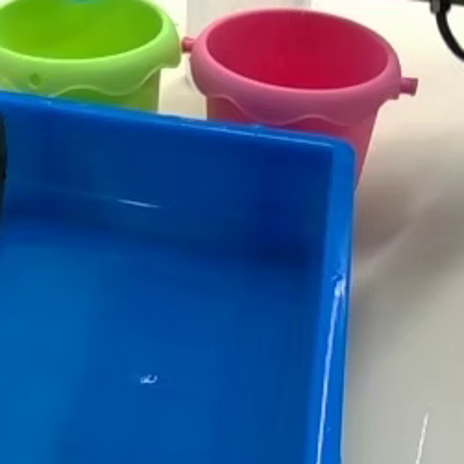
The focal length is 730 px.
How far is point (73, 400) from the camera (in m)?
0.288
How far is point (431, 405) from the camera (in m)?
0.305
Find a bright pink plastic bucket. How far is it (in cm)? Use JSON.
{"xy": [287, 69], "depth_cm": 43.4}
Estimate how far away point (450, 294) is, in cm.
36.3
